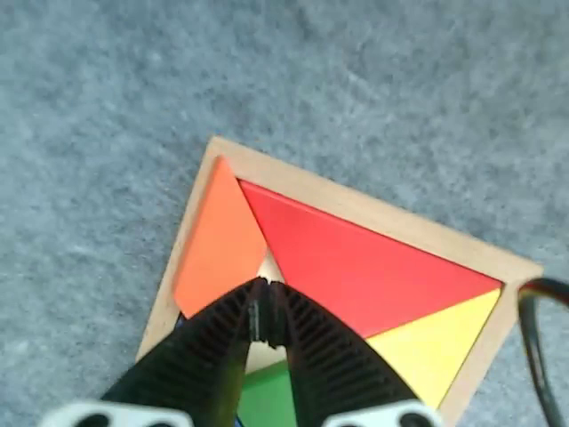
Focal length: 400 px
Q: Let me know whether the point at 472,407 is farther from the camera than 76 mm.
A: yes
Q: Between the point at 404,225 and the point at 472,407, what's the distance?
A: 85 mm
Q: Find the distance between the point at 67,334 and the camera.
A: 155 mm
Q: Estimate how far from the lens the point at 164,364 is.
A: 86 mm
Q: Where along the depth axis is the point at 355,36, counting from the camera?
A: 128 mm
